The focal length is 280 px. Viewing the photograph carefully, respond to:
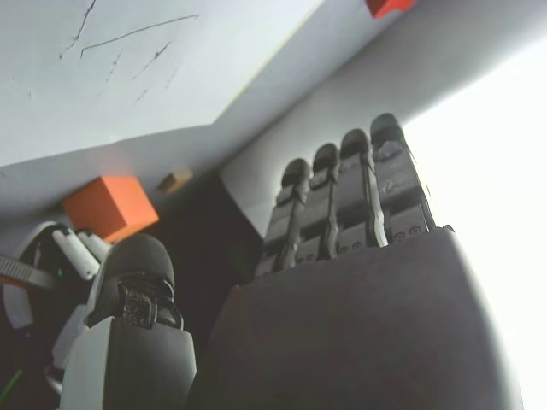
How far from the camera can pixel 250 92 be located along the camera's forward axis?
11.12 inches

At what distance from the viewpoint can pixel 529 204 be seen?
1.026ft

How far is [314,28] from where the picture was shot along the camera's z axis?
0.23 m

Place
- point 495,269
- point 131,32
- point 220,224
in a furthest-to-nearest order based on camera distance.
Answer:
point 220,224 > point 495,269 > point 131,32

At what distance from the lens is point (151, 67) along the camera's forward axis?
168 millimetres

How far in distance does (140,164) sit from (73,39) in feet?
0.68

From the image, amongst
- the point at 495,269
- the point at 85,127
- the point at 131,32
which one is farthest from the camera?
the point at 495,269

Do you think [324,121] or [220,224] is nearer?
[324,121]

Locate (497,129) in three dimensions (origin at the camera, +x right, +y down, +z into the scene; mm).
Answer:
(216, -94, 295)

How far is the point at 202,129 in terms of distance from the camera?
309 millimetres

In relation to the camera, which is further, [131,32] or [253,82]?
[253,82]

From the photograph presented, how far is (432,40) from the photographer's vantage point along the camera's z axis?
0.29m

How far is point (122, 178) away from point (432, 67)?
14.46 inches

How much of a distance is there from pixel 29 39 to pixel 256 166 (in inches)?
15.70

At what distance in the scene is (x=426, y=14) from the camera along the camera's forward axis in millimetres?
283

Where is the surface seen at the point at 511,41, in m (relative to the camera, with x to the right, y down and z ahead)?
(0.201, -0.163, 0.252)

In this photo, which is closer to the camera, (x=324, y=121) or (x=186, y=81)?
(x=186, y=81)

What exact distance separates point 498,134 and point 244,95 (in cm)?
27.0

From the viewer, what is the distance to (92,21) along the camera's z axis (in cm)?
11.9

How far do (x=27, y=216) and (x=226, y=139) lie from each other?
0.786 feet

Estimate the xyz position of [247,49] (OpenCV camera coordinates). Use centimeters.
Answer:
(-3.2, -12.2, 20.2)

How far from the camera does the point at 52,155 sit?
0.20 meters

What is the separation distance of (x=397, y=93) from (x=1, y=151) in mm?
360
